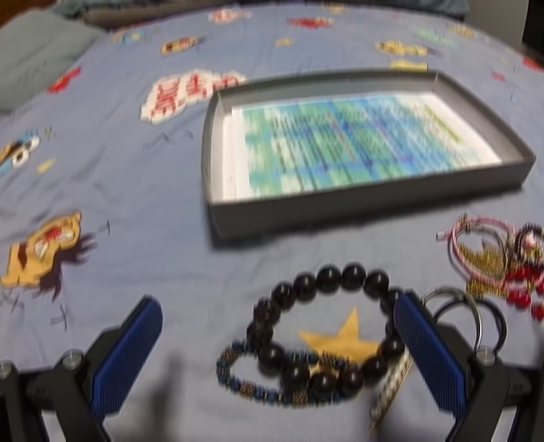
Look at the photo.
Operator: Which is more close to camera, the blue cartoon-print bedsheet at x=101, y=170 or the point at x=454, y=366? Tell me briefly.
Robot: The nearer one is the point at x=454, y=366.
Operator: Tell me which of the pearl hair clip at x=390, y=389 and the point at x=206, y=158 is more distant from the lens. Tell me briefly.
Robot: the point at x=206, y=158
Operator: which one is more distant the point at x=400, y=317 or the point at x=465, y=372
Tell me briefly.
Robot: The point at x=400, y=317 sits farther back.
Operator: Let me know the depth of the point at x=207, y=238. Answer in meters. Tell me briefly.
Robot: About 0.205m.
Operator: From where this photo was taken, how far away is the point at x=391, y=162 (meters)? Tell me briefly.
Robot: Roughly 0.240m from the viewpoint.
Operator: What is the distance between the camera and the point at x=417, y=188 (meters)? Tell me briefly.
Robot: It's 0.183m away.
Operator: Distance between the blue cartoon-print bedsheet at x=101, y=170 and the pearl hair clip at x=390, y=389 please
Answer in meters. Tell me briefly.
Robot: 0.320m or so.
